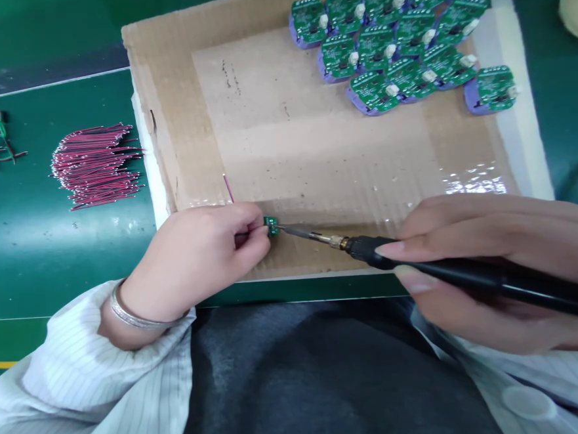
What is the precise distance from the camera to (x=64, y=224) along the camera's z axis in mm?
175

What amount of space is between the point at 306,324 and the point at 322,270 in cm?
7.0

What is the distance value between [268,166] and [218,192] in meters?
0.060

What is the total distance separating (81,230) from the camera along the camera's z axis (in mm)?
179

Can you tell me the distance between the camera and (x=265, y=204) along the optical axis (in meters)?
0.205

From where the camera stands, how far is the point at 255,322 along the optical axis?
178mm

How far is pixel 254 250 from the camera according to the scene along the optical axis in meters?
0.152

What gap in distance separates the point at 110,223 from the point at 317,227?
222mm

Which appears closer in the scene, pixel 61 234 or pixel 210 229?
pixel 210 229

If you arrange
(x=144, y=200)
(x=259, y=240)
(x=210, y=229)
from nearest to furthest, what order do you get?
(x=210, y=229) < (x=259, y=240) < (x=144, y=200)

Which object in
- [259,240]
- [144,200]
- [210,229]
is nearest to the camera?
[210,229]

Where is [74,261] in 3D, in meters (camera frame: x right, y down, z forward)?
(-0.245, 0.071, 0.182)

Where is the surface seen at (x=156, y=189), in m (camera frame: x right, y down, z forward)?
(-0.137, -0.039, 0.186)

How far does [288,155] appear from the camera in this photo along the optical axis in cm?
20.5

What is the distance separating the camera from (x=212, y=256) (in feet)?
0.399

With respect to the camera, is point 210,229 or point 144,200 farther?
point 144,200

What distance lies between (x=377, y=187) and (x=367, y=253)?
0.372ft

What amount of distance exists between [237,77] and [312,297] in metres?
0.304

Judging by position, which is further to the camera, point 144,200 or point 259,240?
point 144,200

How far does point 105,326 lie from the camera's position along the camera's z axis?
0.110 meters

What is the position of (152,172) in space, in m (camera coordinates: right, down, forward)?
(-0.141, -0.062, 0.184)

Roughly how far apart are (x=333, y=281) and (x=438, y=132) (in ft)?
0.685

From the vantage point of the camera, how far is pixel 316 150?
21.0 cm
